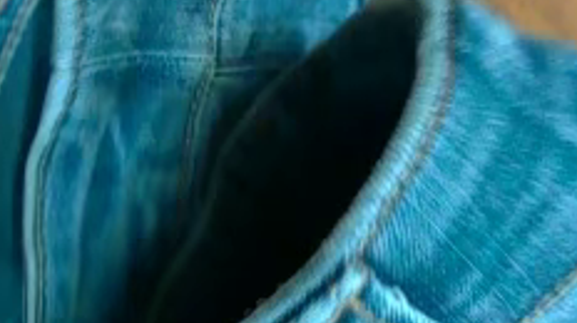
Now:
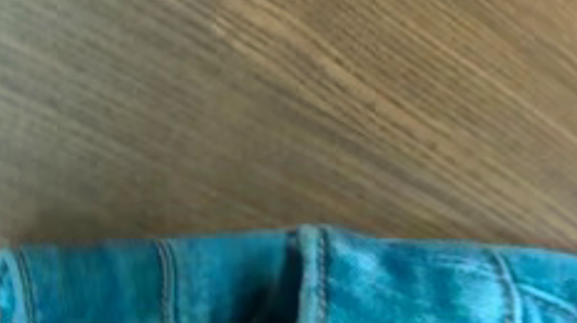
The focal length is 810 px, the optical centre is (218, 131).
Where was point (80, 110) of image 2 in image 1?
out of view
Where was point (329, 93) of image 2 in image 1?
out of view
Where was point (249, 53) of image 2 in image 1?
out of view
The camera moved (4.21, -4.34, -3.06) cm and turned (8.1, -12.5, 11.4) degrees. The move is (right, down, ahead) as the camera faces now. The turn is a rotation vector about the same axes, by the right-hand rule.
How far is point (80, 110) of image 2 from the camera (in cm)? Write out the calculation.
Match in image 1: out of view, so can't triangulate
Estimated depth ~ 20.4 cm
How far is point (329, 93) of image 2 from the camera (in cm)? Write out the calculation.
Match in image 1: out of view, so can't triangulate
Estimated depth ~ 23.0 cm
